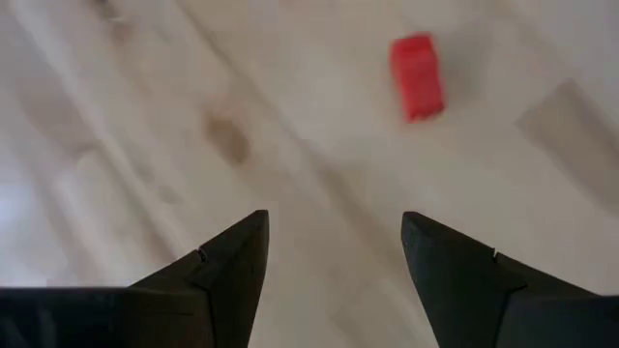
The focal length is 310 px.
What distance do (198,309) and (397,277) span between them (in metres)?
0.127

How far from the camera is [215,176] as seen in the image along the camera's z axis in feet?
0.603

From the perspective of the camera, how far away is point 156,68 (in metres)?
0.197

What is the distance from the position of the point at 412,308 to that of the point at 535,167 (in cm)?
9.1

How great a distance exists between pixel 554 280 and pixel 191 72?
0.198 meters

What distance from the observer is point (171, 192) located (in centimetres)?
18.9

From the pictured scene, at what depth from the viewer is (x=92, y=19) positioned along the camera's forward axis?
210 mm

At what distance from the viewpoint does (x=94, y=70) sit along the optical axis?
0.207 metres

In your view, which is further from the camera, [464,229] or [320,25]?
[320,25]

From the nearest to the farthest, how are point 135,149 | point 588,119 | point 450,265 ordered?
point 450,265, point 588,119, point 135,149

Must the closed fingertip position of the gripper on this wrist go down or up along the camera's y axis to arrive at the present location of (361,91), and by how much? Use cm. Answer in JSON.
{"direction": "up", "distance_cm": 6.5}

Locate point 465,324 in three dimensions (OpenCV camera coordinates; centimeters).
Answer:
(3.6, 3.4, 7.2)

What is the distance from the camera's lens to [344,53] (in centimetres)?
17.3

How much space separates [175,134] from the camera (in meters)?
0.191

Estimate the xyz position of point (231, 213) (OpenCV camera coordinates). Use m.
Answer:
(-0.046, 0.021, 0.180)

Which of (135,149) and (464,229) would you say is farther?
(135,149)

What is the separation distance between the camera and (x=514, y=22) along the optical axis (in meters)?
0.155

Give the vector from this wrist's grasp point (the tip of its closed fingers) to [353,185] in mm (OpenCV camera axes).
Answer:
(12, -15, 57)

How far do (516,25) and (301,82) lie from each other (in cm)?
11.3

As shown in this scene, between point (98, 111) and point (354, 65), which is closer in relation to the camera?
point (354, 65)

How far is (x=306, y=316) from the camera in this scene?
0.167 meters

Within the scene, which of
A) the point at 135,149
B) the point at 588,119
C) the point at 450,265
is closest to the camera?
the point at 450,265

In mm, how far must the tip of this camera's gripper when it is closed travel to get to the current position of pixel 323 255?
62

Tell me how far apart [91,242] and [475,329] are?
221 mm

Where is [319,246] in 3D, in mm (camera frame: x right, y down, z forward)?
(4, 38, 168)

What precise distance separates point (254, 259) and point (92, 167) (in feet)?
0.584

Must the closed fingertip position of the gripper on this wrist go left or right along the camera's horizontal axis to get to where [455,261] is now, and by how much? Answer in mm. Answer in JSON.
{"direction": "right", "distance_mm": 25}
